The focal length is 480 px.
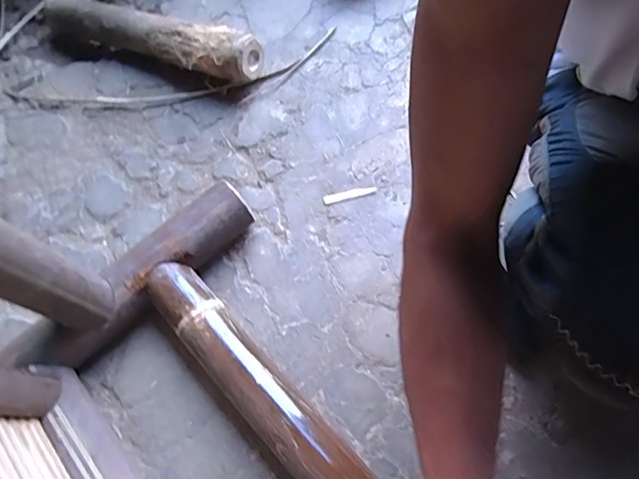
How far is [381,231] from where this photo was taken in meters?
0.64

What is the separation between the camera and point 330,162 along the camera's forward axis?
68.1 centimetres

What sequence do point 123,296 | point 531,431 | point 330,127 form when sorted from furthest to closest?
point 330,127 → point 123,296 → point 531,431

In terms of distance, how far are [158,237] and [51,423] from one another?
0.22 m

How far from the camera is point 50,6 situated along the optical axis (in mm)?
832

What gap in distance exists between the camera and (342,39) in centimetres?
76.4

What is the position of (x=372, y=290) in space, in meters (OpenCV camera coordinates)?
(0.067, 0.063, 0.604)

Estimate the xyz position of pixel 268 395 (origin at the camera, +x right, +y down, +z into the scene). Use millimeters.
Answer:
(-52, 162, 513)

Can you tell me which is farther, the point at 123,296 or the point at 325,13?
the point at 325,13

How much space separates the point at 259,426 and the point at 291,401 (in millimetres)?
43

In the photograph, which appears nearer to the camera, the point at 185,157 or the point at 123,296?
the point at 123,296

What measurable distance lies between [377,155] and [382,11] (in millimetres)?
280

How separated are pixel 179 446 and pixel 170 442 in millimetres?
13

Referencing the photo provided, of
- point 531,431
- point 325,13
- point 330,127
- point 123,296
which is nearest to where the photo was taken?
point 531,431

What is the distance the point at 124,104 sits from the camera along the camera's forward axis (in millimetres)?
757

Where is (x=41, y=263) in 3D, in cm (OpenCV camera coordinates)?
(-24.8, 2.1, 45.4)

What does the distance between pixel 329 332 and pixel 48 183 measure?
1.520 feet

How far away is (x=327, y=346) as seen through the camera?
58.4cm

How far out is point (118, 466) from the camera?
521 millimetres

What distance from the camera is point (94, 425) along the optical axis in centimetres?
54.9

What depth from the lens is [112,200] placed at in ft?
2.32

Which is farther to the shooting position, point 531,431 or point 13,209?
point 13,209

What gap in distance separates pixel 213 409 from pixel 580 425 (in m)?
0.41
